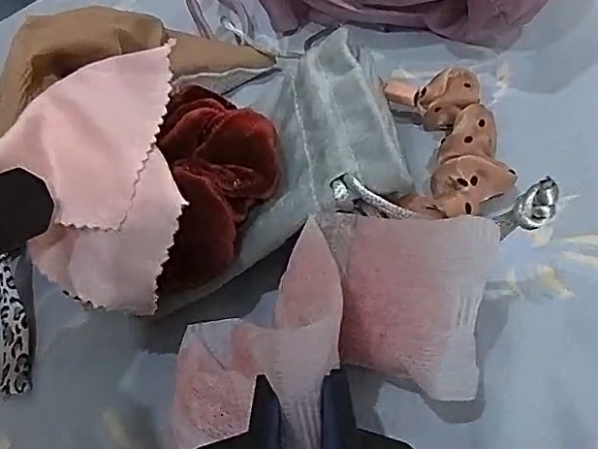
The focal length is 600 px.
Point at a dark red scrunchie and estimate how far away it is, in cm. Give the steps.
Location: (220, 148)
Opposite edges: (180, 190), (277, 189)
Apparent size = √((277 − 180)² + (190 − 189)²) = 97 px
Real size ≈ 2.6 cm
Depth = focal length × real size ÷ apparent size = 600 × 2.6 ÷ 97 = 16.1 cm
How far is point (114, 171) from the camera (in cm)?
15.5
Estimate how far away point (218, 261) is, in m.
0.156
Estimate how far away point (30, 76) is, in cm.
17.8
